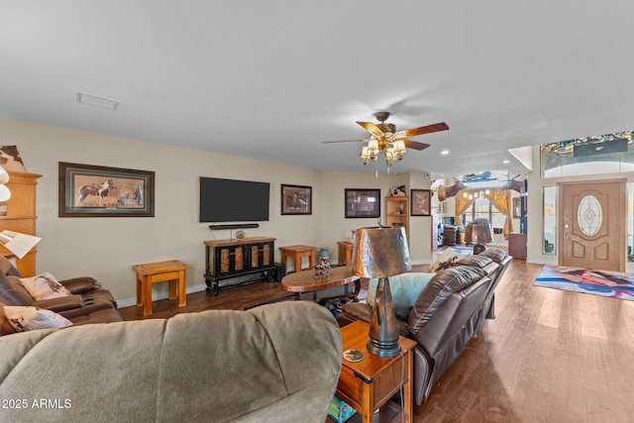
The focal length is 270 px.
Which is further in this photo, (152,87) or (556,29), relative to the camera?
(152,87)

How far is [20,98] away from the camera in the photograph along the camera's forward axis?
7.97ft

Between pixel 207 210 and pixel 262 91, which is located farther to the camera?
pixel 207 210

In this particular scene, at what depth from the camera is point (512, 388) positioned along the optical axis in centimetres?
208

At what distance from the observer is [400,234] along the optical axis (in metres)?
1.51

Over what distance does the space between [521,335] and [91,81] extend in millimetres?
4746

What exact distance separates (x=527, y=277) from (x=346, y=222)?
153 inches

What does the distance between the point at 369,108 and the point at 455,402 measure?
2536 mm

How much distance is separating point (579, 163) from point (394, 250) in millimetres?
7537

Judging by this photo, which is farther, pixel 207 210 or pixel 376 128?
pixel 207 210

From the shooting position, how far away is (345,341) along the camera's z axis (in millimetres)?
1629

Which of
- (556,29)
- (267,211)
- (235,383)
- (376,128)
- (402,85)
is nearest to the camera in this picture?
(235,383)

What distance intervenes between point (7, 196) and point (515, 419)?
4.20 meters

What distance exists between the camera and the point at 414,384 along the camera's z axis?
1.83 metres

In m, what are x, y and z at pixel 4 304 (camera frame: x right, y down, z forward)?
(-2.00, 0.60, 1.71)

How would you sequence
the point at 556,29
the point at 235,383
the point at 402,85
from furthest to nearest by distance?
the point at 402,85
the point at 556,29
the point at 235,383

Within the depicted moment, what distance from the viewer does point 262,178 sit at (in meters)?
5.37

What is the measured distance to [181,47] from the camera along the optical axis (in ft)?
5.51

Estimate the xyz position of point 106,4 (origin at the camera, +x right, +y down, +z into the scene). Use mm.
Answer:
(-1063, -1045, 1349)

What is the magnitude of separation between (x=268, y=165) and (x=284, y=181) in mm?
513

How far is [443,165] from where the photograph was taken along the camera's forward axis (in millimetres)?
5840

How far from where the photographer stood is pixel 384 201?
23.1 ft

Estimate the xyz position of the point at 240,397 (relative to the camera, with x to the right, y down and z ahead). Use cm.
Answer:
(-19, 46, 65)
